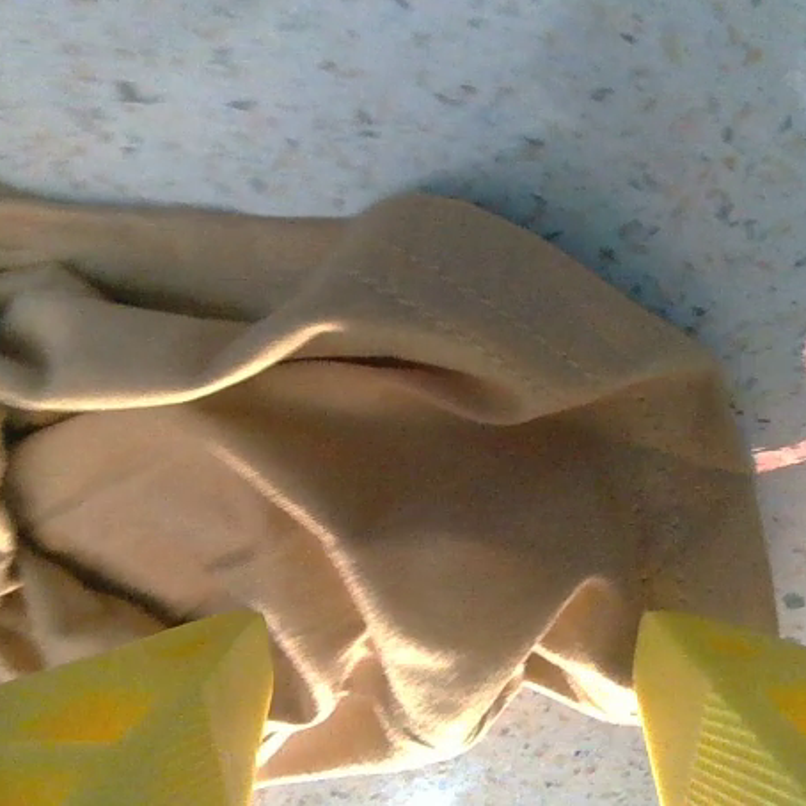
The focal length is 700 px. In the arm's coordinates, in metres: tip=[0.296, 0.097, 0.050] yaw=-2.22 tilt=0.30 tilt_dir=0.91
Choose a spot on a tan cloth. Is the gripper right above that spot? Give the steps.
Tan cloth: at (386, 428)
Where the gripper would land: (484, 560)
Offset right in the picture ≈ -0.019 m
Offset up in the picture ≈ 0.017 m
Picture right, in the arm's axes = (cos(yaw), sin(yaw)) = (cos(-2.22), sin(-2.22)) = (-0.605, -0.797)
Picture up, in the arm's axes = (-sin(yaw), cos(yaw)) = (0.797, -0.605)
Move = offset right × picture right + offset up × picture up = -0.019 × (-0.605, -0.797) + 0.017 × (0.797, -0.605) = (0.025, 0.005) m
New position = tip + move = (0.296, 0.097) + (0.025, 0.005) = (0.321, 0.102) m
Distance to move = √(0.025² + 0.005²) = 0.025 m
Lined up (within 0.02 m)? 0.025 ≥ 0.02, so no
